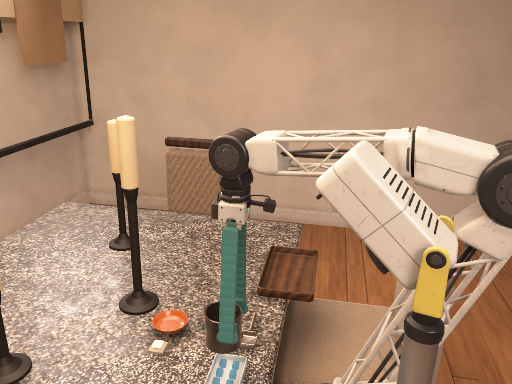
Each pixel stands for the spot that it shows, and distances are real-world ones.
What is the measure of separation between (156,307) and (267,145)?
86.5 centimetres

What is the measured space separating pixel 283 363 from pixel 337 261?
1871 mm

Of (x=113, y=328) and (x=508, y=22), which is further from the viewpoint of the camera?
(x=508, y=22)

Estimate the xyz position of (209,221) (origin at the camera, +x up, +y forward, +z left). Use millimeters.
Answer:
(-145, 2151, 228)

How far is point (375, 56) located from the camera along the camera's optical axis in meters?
3.538

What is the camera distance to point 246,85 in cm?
379.9

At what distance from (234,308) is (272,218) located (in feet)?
10.315

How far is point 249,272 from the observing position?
169.8cm

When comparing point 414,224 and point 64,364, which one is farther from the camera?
point 64,364

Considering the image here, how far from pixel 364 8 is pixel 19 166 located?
2983mm

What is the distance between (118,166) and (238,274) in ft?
2.985

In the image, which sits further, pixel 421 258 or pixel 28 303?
pixel 28 303

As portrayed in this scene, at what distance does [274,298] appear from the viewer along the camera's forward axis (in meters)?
1.534

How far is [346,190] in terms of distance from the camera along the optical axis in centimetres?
62.3

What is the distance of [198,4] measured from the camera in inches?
143.71

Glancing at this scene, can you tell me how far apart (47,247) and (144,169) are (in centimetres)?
243.9

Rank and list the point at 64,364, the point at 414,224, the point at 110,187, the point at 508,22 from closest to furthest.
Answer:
the point at 414,224
the point at 64,364
the point at 508,22
the point at 110,187

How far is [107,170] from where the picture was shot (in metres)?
4.312

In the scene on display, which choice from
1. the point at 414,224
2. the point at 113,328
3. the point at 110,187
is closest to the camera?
the point at 414,224

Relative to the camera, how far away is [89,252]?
1816 mm

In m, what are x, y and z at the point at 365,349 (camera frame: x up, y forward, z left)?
(-0.351, 0.977, -0.244)

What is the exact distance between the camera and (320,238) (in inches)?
148.22

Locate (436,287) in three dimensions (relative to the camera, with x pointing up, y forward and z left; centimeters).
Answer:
(-12.9, 59.2, -24.4)
